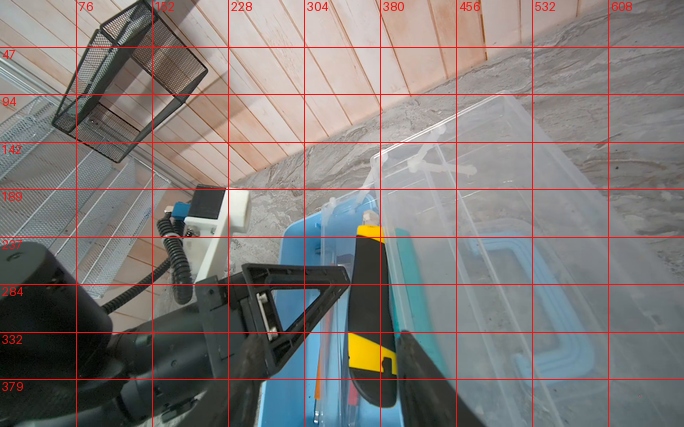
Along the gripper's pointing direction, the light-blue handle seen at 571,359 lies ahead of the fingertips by 5.6 centimetres.
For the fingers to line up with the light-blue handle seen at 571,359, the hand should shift 19.9 centimetres right.
